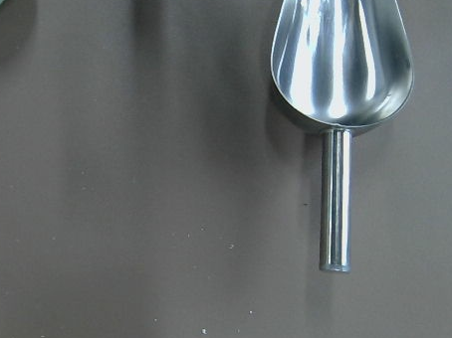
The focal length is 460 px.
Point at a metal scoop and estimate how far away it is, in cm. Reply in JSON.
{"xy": [340, 55], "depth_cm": 33.7}
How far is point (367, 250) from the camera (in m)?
0.339
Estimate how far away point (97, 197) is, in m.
0.351
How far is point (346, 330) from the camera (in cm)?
33.3
